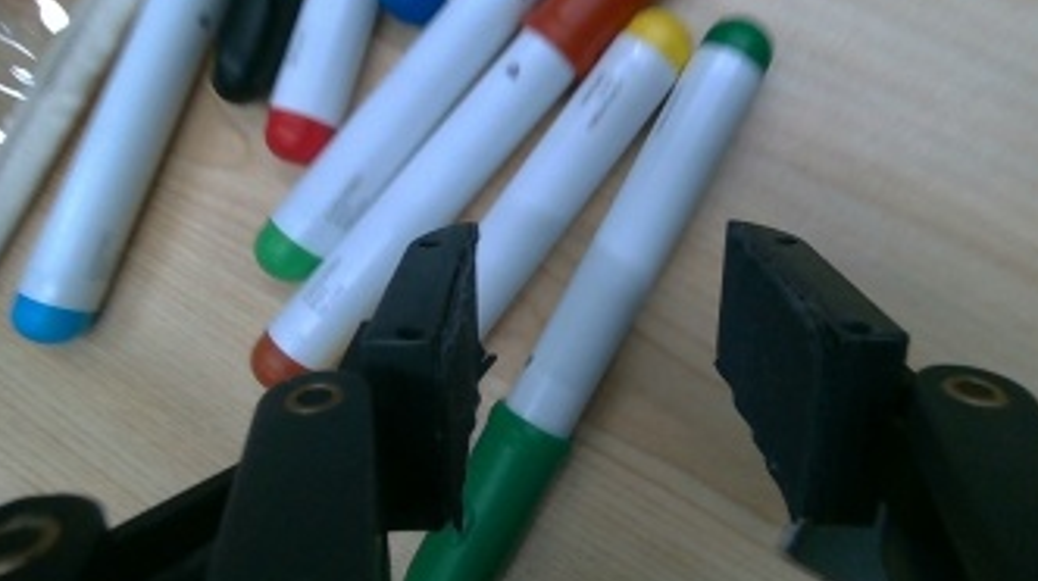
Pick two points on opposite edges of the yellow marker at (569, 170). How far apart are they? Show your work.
Physical size: about 1.5 cm
Endpoints: (535, 145), (595, 189)
Size in the image = sqrt((595 - 535)^2 + (189 - 145)^2) = 74 px
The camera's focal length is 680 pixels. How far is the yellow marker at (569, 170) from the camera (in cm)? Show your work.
Depth = focal length * physical size / size in the image = 680 * 1.5 / 74 = 13.8 cm
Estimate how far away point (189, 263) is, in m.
0.15
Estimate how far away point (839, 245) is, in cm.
14.0
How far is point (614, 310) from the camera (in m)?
0.13
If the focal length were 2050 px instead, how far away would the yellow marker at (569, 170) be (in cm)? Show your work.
Depth = focal length * physical size / size in the image = 2050 * 1.5 / 74 = 41.6 cm
